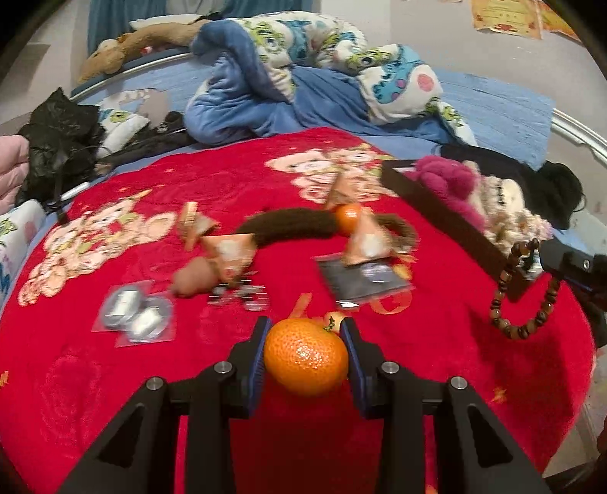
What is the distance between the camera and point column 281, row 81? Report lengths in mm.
702 mm
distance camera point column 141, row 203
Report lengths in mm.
382 mm
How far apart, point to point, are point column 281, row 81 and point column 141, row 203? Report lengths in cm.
65.5 cm
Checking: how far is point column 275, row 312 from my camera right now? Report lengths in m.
0.192 m
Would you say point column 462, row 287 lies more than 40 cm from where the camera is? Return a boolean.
False
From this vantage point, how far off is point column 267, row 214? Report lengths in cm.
25.3 cm
